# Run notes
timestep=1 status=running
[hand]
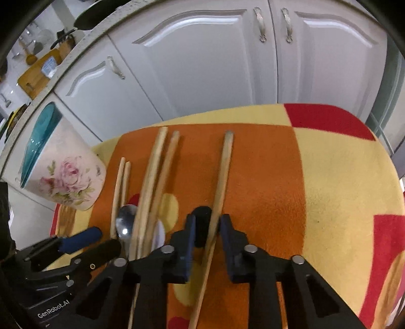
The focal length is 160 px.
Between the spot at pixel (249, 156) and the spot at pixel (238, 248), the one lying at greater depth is the spot at pixel (249, 156).
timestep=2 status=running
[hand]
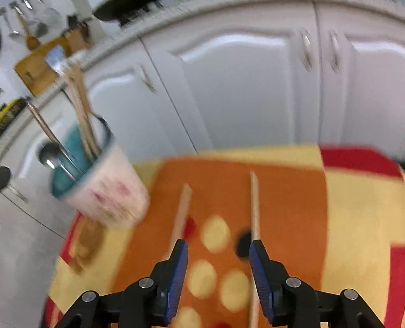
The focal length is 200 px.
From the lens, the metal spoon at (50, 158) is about 22.8 centimetres away.
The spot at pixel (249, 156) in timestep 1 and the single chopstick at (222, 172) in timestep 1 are 3.2 centimetres apart.
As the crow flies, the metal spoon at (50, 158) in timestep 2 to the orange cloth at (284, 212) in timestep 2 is 32.6 centimetres.
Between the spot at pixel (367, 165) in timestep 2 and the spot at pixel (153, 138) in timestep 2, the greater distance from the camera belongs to the spot at pixel (153, 138) in timestep 2.
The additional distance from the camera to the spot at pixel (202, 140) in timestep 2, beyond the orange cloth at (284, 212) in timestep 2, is 50.3 centimetres.
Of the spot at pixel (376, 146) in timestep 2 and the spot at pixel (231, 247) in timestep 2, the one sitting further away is the spot at pixel (376, 146) in timestep 2.
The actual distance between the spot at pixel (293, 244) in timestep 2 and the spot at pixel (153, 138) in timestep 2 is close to 67.3 centimetres.
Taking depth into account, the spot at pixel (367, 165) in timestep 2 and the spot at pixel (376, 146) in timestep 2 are 44.5 centimetres apart.
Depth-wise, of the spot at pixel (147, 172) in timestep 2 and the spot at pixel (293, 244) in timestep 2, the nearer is the spot at pixel (293, 244) in timestep 2.
